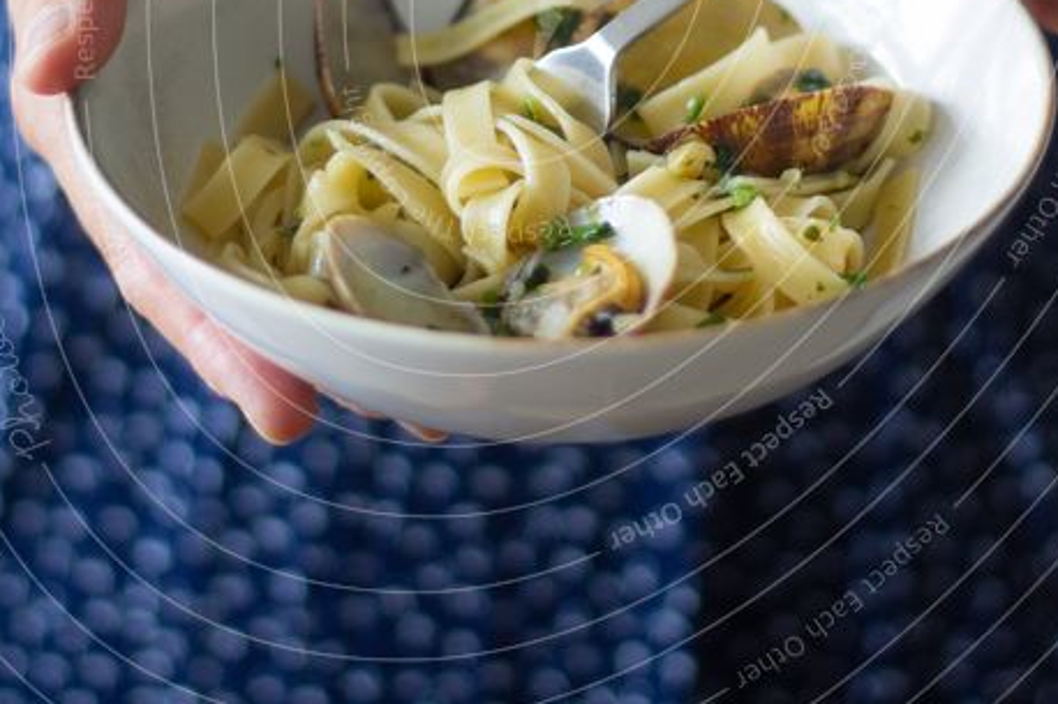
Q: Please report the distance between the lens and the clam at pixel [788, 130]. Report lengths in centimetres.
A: 60.2 centimetres.
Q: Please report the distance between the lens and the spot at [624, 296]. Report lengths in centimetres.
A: 55.2 centimetres.
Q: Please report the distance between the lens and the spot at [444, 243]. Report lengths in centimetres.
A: 59.1 centimetres.
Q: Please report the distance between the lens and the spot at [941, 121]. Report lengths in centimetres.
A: 60.3 centimetres.
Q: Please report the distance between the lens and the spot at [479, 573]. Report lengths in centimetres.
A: 67.9 centimetres.
